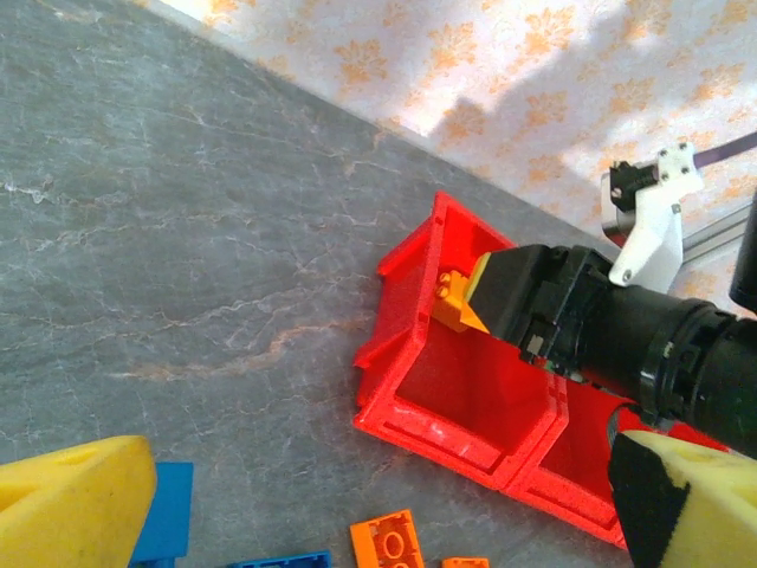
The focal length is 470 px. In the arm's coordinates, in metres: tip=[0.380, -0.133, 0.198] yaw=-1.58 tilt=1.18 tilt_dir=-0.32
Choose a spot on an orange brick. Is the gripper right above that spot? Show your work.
Orange brick: at (385, 541)
Going straight down, the gripper lands at: (172, 540)
Error right in the image ≈ 0.117 m
Error up in the image ≈ 0.008 m
Image right, in the arm's axes = (cos(yaw), sin(yaw)) = (cos(-1.58), sin(-1.58)) = (-0.009, -1.000)
Image up, in the arm's axes = (-sin(yaw), cos(yaw)) = (1.000, -0.009)
Move = error right · image right + error up · image up = 0.117 · (-0.009, -1.000) + 0.008 · (1.000, -0.009) = (0.007, -0.117) m
Goal = tip + move = (0.380, -0.133) + (0.007, -0.117) = (0.387, -0.250) m
Distance to move = √(0.007² + (-0.117)²) = 0.117 m
Lined up (within 0.02 m)? 0.117 ≥ 0.02, so no
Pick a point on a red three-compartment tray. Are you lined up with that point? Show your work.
Red three-compartment tray: at (447, 395)
Going straight down, the gripper lands at: (172, 540)
Error right in the image ≈ 0.190 m
Error up in the image ≈ 0.117 m
Image right, in the arm's axes = (cos(yaw), sin(yaw)) = (cos(-1.58), sin(-1.58)) = (-0.009, -1.000)
Image up, in the arm's axes = (-sin(yaw), cos(yaw)) = (1.000, -0.009)
Move = error right · image right + error up · image up = 0.190 · (-0.009, -1.000) + 0.117 · (1.000, -0.009) = (0.115, -0.191) m
Goal = tip + move = (0.380, -0.133) + (0.115, -0.191) = (0.495, -0.324) m
Distance to move = √(0.115² + (-0.191)²) = 0.223 m
Lined up (within 0.02 m)? 0.223 ≥ 0.02, so no
